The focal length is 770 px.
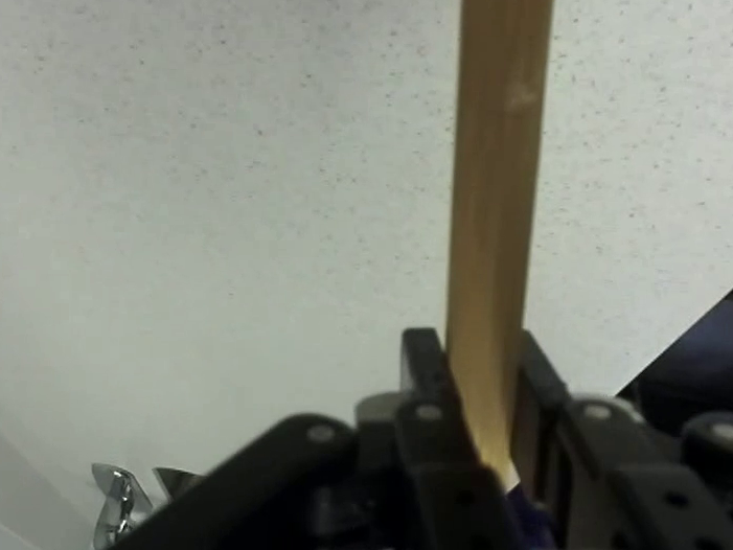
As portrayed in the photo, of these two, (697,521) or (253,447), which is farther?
(253,447)

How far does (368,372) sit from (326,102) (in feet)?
0.908

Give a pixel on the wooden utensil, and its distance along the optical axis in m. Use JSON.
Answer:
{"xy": [503, 110], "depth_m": 0.126}

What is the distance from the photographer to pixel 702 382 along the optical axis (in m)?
1.970

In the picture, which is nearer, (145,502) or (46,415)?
(46,415)

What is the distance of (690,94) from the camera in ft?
0.941

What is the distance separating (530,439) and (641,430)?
1.12 inches

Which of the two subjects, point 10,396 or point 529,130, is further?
point 10,396

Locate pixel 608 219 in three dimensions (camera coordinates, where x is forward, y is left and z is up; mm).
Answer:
(356, -109, 25)

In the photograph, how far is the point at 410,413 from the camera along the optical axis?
0.128 meters

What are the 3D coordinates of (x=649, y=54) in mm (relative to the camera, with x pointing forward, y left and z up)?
(275, -98, 77)

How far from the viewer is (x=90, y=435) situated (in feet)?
2.828

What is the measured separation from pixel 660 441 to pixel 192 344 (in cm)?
49.1

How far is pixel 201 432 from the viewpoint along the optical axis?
0.774 m

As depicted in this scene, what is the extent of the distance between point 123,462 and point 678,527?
3.057 ft

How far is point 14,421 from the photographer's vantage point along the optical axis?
87.3 cm

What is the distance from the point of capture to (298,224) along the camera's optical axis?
41.4 cm

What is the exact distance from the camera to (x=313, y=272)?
45.5 cm
